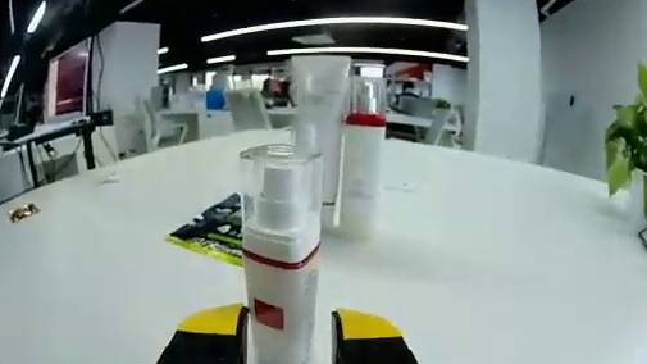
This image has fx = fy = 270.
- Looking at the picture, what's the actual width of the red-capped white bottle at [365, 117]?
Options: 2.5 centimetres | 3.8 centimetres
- 3.8 centimetres
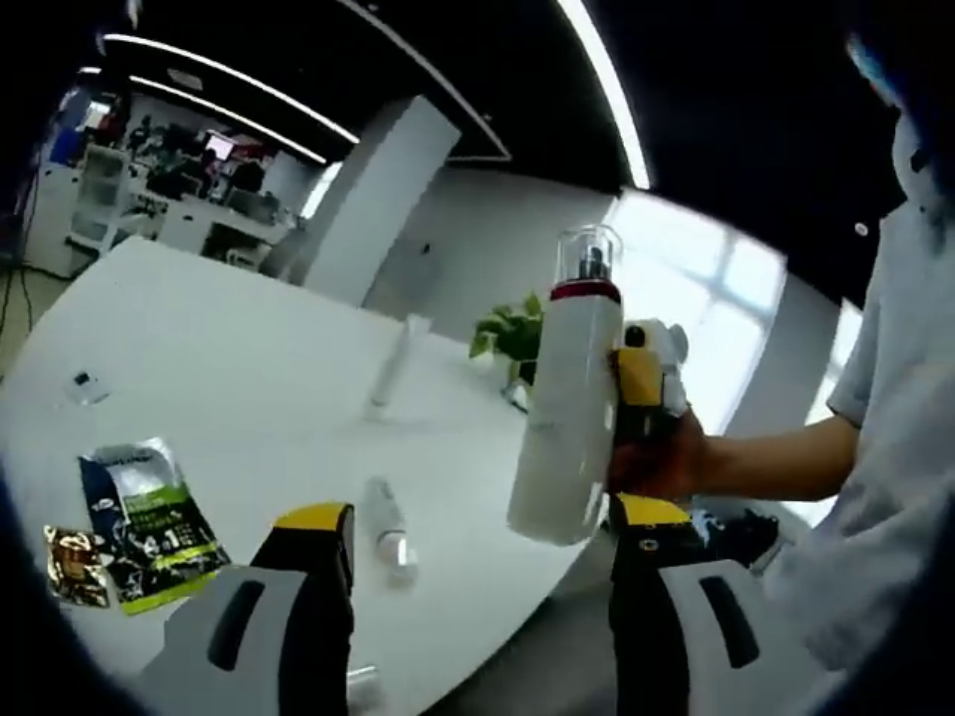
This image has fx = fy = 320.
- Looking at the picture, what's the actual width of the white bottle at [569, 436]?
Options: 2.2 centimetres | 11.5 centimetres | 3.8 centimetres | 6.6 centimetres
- 3.8 centimetres
